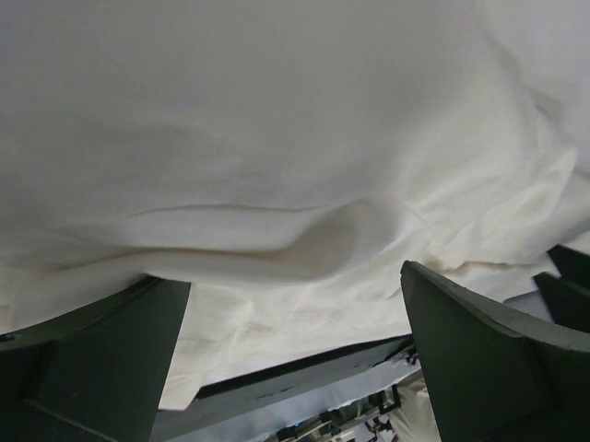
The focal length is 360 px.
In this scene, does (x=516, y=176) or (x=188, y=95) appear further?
(x=516, y=176)

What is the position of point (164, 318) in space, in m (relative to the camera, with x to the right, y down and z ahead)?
(-0.046, 0.031, 0.123)

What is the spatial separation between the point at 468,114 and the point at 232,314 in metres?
0.135

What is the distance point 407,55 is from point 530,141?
0.096 meters

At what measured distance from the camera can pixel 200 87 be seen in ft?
0.290

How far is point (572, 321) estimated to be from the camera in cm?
31.3

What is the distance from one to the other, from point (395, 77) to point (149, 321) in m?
0.106

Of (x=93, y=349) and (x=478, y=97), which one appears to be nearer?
(x=93, y=349)

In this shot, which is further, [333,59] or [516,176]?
[516,176]

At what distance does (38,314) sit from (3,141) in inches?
2.24

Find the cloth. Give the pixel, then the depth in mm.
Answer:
(277, 138), 108 mm

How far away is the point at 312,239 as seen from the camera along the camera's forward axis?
0.152 m

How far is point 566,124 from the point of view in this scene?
17.0 cm

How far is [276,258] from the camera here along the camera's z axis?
152mm

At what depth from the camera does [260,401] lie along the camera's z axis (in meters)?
0.432

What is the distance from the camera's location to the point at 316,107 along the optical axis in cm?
10.7

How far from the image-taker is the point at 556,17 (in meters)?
0.113

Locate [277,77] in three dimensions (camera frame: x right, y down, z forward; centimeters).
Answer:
(-0.5, -3.9, 9.4)
